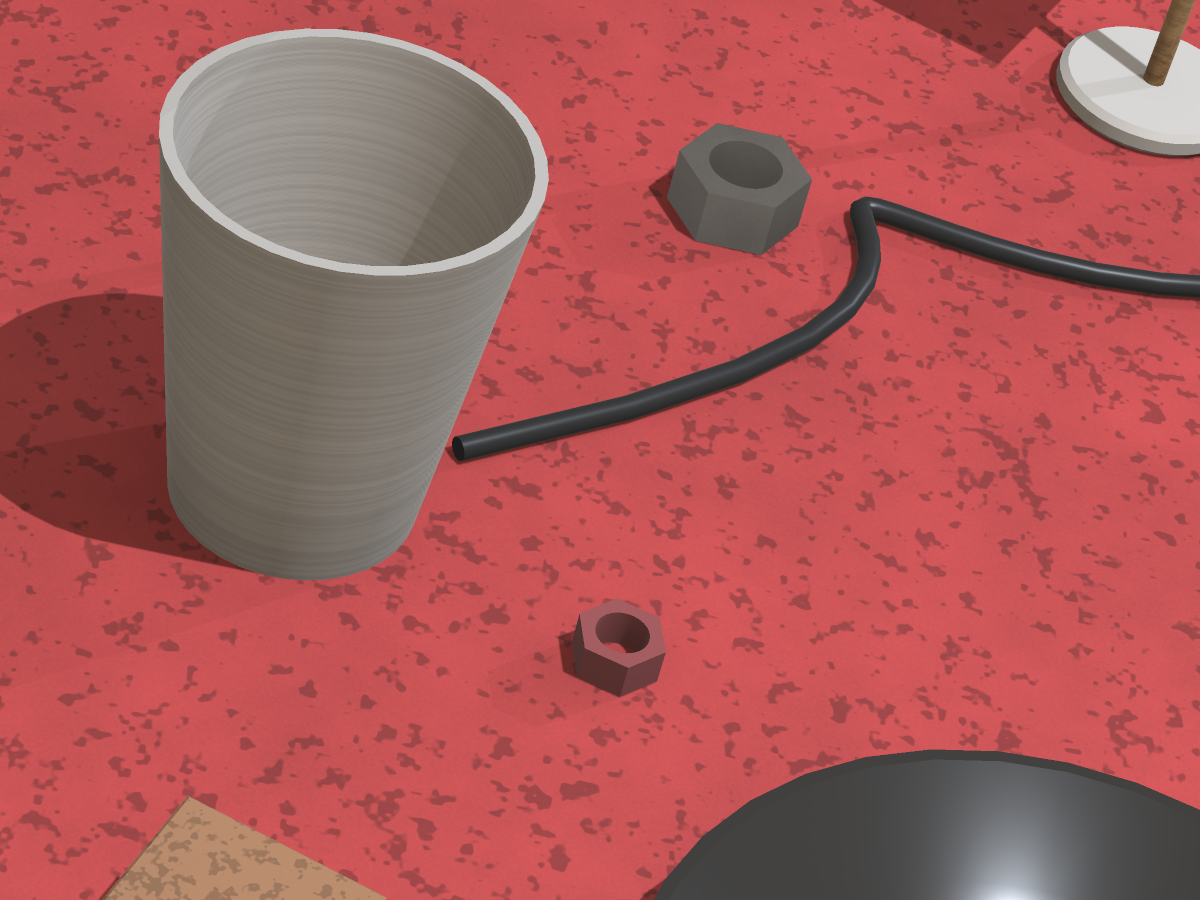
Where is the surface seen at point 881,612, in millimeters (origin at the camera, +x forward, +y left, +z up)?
(811, -68, -40)

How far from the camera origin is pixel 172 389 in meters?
0.762

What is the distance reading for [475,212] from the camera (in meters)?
0.769

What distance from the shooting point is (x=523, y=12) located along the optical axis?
966 millimetres

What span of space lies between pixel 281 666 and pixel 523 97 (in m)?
0.236

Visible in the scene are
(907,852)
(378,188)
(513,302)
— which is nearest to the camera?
(907,852)

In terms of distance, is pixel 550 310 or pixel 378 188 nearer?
pixel 378 188

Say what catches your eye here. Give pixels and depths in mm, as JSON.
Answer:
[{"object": "nut", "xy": [624, 632], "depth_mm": 783}]

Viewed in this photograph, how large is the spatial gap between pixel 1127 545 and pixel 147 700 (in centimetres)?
25.8

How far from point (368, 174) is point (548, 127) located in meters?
0.153

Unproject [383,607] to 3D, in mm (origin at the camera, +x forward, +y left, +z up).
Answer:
(780, 51, -37)

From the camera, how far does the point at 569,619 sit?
31.05 inches

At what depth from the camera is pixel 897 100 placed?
0.970 metres

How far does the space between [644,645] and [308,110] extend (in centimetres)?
14.7

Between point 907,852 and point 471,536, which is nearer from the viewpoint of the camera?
point 907,852

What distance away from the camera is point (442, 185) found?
0.775m

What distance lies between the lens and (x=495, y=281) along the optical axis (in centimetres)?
72.7

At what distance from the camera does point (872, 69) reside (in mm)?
979
